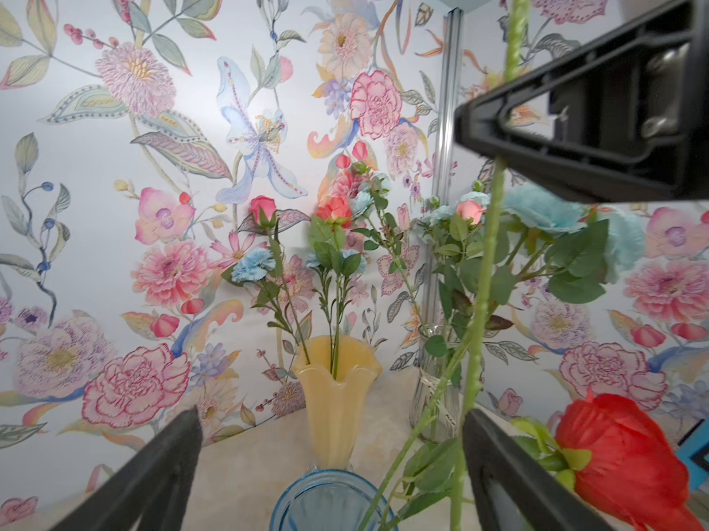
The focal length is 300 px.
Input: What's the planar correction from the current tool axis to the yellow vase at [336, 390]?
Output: right: 0.6 cm, down: 25.6 cm
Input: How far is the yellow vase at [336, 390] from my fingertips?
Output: 34.7 cm
